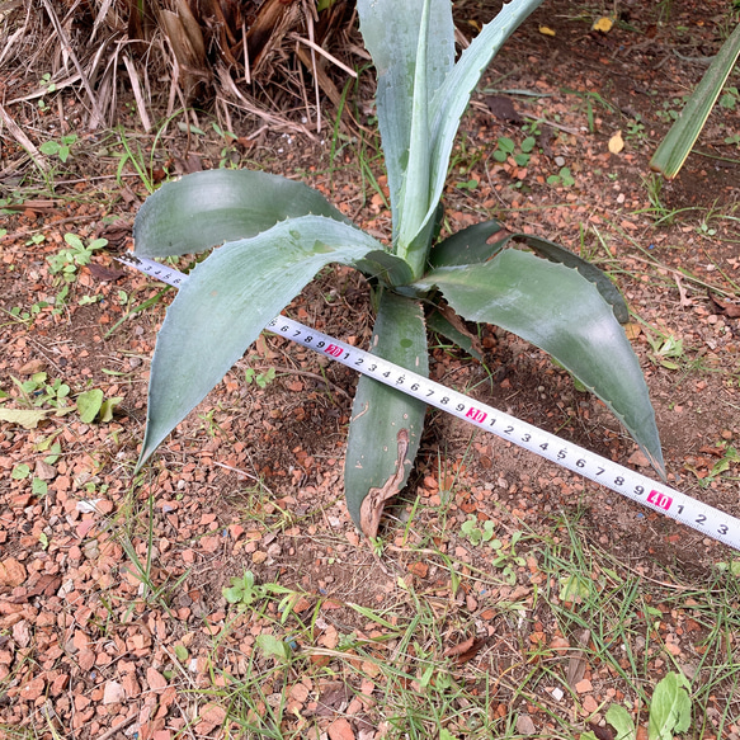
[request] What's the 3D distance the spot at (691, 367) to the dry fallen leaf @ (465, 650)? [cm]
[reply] 26.5cm
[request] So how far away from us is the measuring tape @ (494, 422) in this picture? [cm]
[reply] 61.5cm
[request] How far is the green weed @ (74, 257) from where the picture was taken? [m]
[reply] 0.712m
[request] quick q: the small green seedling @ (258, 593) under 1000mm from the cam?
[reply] yes
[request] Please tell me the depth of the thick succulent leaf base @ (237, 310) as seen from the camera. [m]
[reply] 0.525m
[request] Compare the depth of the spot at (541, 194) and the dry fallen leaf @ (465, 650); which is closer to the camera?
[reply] the dry fallen leaf @ (465, 650)
